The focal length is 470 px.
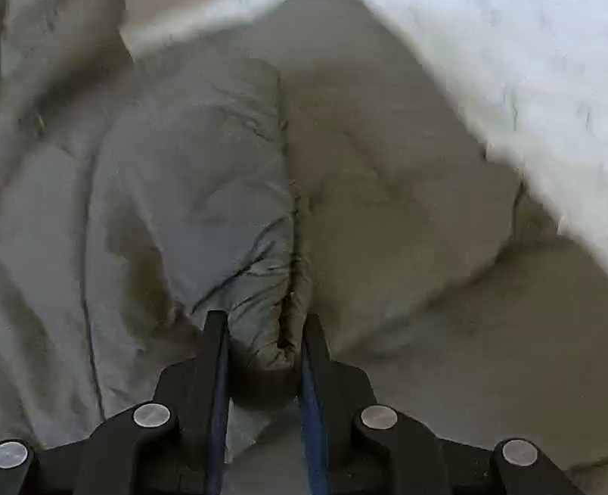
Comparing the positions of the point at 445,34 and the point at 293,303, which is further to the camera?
the point at 445,34

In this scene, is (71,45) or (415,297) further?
(71,45)

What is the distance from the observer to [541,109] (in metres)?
0.23

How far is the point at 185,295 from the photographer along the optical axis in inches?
5.00

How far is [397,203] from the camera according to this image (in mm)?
162

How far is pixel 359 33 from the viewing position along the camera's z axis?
206mm

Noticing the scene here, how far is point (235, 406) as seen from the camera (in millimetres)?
120

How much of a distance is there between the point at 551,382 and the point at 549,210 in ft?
0.32

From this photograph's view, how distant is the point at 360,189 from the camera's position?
16.5 centimetres

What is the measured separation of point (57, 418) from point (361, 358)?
0.337 feet

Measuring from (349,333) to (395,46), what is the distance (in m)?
0.14

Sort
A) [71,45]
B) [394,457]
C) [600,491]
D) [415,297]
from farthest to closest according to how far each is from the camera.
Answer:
[71,45]
[415,297]
[600,491]
[394,457]

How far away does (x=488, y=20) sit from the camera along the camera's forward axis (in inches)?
11.40

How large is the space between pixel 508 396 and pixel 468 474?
0.218ft

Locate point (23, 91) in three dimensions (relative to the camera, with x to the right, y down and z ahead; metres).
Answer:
(-0.192, -0.105, 0.264)

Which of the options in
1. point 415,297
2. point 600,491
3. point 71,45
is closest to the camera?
point 600,491

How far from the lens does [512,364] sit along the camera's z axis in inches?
5.25

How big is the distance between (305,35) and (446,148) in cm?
9.2

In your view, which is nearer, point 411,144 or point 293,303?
point 293,303

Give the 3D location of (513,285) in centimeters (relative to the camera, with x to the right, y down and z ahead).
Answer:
(7.3, 1.4, 15.1)

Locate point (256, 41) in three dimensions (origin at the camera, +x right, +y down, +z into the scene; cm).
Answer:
(-2.3, -10.3, 21.7)

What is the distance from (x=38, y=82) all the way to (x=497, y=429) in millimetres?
325

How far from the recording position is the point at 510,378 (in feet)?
0.43
